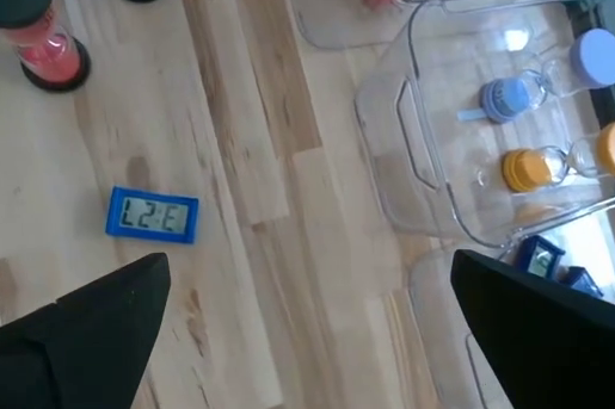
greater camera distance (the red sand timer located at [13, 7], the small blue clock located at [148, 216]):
the small blue clock
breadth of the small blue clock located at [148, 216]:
3.4 cm
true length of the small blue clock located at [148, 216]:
6.1 cm
